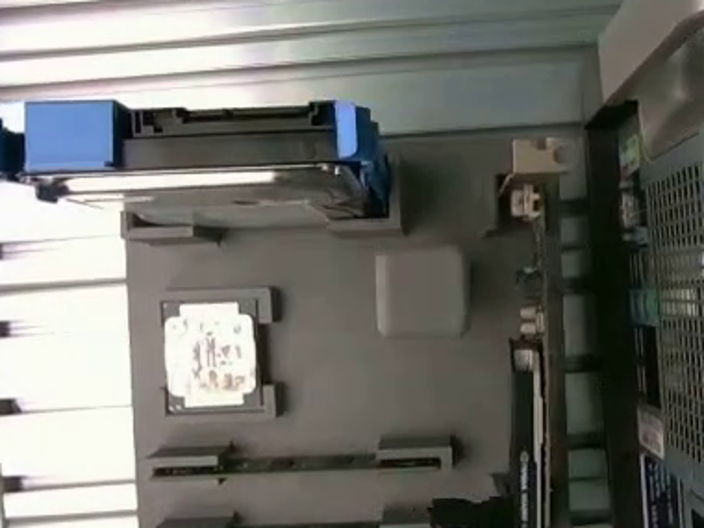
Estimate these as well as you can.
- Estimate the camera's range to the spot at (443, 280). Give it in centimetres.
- 22.5 cm
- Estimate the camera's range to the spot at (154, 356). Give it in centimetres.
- 37.5 cm
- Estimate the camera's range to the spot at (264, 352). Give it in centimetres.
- 36.7 cm
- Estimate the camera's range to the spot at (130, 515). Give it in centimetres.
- 38.3 cm
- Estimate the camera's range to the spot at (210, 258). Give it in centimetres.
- 37.2 cm
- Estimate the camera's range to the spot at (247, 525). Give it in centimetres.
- 36.8 cm
